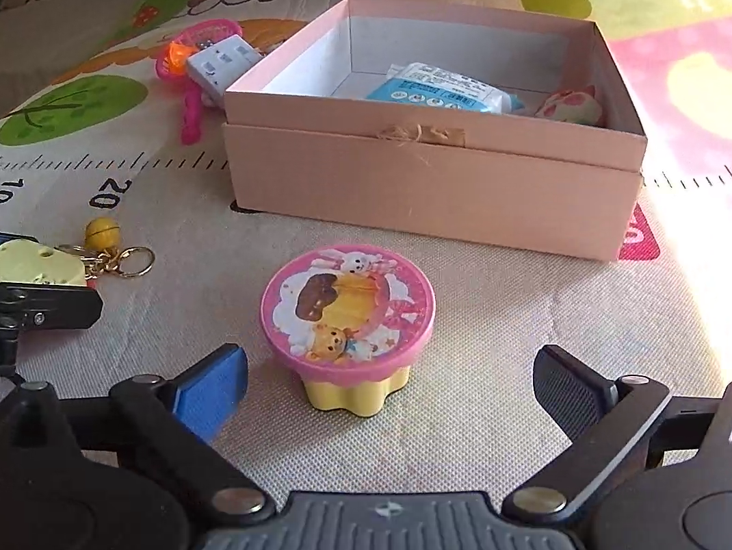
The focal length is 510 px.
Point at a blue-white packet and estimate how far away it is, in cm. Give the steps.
Location: (437, 89)
Edges: (386, 80), (506, 93)
Apparent span = sqrt((506 - 386)^2 + (93 - 80)^2) = 121 px
True span ≈ 7.3 cm
Depth = focal length * true span / apparent span = 510 * 7.3 / 121 = 30.8 cm
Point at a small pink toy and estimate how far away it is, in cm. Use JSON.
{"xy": [570, 106], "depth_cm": 27.7}
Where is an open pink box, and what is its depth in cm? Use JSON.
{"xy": [430, 171], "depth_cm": 22.8}
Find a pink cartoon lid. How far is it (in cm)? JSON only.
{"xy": [348, 325], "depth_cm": 15.2}
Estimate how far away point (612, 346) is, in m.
0.195
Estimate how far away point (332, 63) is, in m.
0.371
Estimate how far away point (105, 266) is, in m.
0.235
